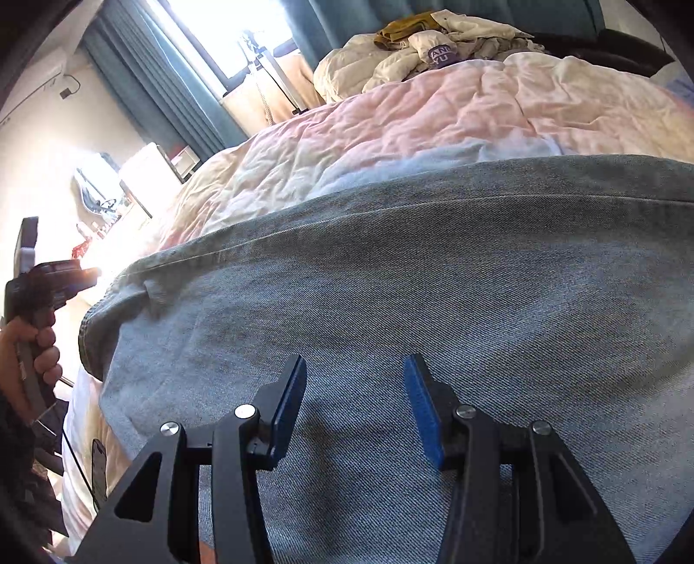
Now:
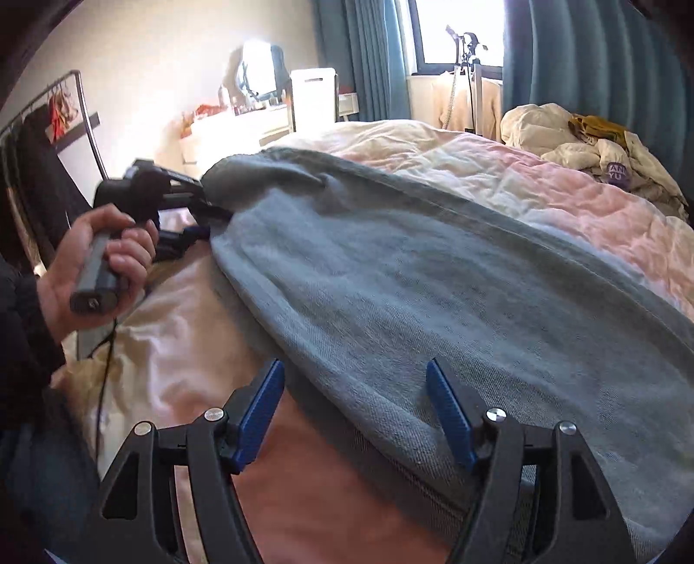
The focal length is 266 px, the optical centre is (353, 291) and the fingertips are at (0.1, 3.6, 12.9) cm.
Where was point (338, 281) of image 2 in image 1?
[159, 393]
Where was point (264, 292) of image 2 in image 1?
[122, 430]
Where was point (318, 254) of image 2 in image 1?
[149, 373]
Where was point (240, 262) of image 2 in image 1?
[111, 410]
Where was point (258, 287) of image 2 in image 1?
[120, 427]
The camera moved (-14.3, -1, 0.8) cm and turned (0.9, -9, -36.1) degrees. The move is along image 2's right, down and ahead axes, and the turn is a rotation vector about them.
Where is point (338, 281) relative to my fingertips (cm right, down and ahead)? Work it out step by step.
In image 1: (159, 393)
Lens distortion: too large to triangulate
Depth: about 19.2 cm
Right of the camera = (x - centre x) * depth / focal length = (338 - 353) * 19.2 / 266 = -1.1 cm
Down from the camera = (y - centre y) * depth / focal length = (281 - 291) * 19.2 / 266 = -0.7 cm
Offset = (right, down, depth) - fingertips = (-1.1, -0.7, 19.2) - (0.1, 3.6, 12.9) = (-1.2, -4.3, 6.3) cm
Between the fingers? no
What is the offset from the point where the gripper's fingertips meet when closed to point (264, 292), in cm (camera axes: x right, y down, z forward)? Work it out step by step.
In image 1: (122, 430)
Lens distortion: too large to triangulate
Depth: about 18.4 cm
Right of the camera: about -6.4 cm
Down from the camera: about 0.1 cm
Offset = (right, down, depth) - fingertips = (-6.4, 0.1, 18.4) - (0.1, 3.6, 12.9) = (-6.5, -3.5, 5.5) cm
Between the fingers? no
